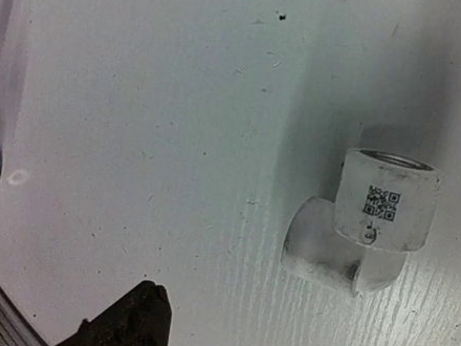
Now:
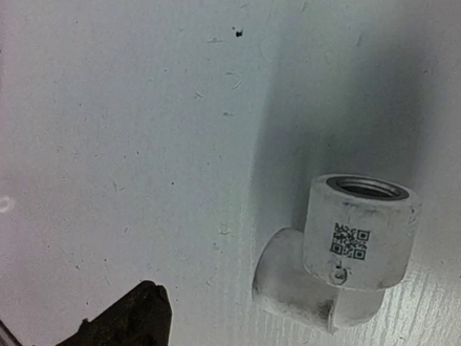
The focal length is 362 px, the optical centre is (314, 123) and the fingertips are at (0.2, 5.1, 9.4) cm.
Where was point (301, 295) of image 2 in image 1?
[329, 255]
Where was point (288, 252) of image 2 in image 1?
[319, 216]
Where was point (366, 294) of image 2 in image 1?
[391, 255]
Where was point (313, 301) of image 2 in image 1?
[341, 261]
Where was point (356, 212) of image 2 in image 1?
[390, 176]
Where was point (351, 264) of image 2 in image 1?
[381, 225]
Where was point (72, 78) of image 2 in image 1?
[108, 49]
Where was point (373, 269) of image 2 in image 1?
[400, 231]
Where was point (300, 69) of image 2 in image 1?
[337, 53]
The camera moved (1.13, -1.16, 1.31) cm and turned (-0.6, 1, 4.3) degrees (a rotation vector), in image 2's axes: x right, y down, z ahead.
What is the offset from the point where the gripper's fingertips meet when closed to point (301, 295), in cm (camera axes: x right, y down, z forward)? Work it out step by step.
In image 1: (329, 255)
Lens distortion: too large to triangulate
Estimated depth ≈ 11.1 cm
Right of the camera ≈ -0.4 cm
Down from the camera ≈ 5.7 cm
Offset = (right, down, depth) − fingertips = (-0.4, 5.7, 11.1) − (0.2, 5.1, 9.4) = (-0.6, 0.6, 1.7) cm
Between the fingers? maybe
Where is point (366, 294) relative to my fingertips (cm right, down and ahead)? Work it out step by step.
In image 1: (391, 255)
Lens distortion: too large to triangulate
Estimated depth ≈ 10.7 cm
Right of the camera ≈ 1.7 cm
Down from the camera ≈ 5.5 cm
Offset = (right, down, depth) − fingertips = (1.7, 5.5, 10.7) − (0.2, 5.1, 9.4) = (1.5, 0.4, 1.3) cm
Between the fingers? maybe
